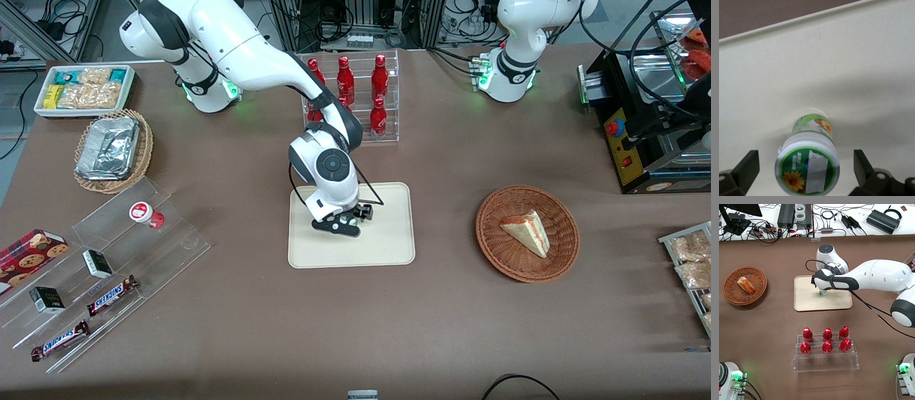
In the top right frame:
Question: how do i move the hand so it points straight at the cream-beige tray at (882,78), left/right and up/down
Answer: 9.1 centimetres right / 6.8 centimetres up

Question: Fingertips: closer than 5 centimetres to the green gum at (807,164)?
Answer: yes

Question: From the fingertips, how far forward (along the gripper axis) is the cream-beige tray at (882,78)?
Answer: around 5.4 centimetres

